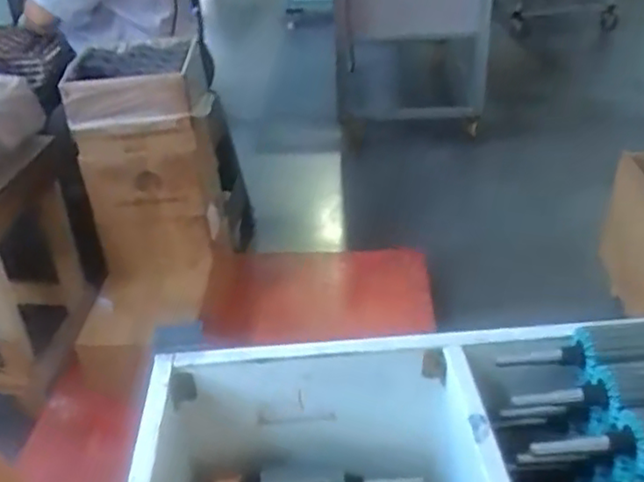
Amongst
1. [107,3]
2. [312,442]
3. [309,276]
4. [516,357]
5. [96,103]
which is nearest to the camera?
[516,357]

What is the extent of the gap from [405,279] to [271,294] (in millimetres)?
440

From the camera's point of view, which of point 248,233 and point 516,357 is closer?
point 516,357

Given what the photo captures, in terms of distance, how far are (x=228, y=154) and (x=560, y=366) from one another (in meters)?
1.636

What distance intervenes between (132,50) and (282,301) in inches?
34.77

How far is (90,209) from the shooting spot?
5.621 feet

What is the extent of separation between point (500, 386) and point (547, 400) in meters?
0.059

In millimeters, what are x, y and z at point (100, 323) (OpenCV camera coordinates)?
(-607, 227, 1861)

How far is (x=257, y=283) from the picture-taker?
220.9 centimetres

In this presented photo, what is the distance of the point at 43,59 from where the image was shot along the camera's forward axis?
6.612ft

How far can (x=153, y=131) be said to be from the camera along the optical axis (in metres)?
1.571

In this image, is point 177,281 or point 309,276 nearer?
point 177,281

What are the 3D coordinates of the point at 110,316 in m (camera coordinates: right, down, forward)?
(-0.579, 0.207, 1.854)

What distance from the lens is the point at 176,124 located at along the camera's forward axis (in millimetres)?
1562

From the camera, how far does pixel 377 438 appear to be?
0.769m

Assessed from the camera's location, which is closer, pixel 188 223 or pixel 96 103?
pixel 96 103

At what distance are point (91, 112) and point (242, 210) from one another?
1111 mm

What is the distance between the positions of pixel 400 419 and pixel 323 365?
12.2 cm

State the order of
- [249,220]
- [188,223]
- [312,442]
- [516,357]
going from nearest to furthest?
[516,357] → [312,442] → [188,223] → [249,220]

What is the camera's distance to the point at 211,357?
27.13 inches

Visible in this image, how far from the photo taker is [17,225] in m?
1.879

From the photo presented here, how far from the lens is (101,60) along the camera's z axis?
1715mm

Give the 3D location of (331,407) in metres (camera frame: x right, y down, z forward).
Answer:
(0.010, 0.183, 0.744)
